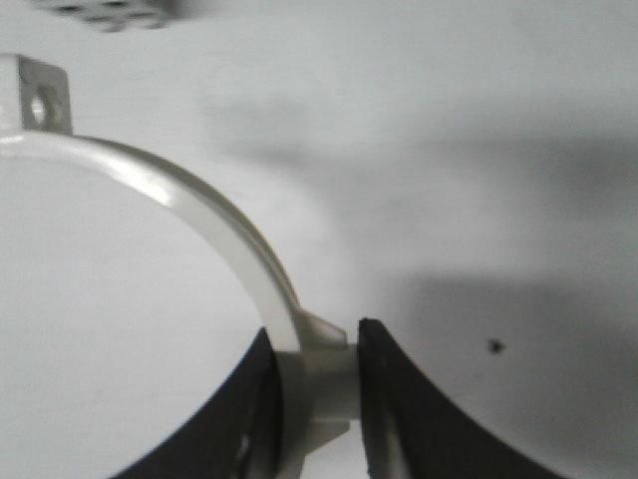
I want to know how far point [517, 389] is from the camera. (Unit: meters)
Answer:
0.178 m.
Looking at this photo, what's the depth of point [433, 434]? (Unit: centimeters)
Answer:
7.0 cm.
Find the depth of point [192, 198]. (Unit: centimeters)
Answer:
10.4 cm.
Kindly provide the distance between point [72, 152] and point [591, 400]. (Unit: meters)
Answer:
0.181 m.
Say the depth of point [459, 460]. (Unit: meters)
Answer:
0.063 m.
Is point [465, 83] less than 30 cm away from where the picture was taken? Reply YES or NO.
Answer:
YES.
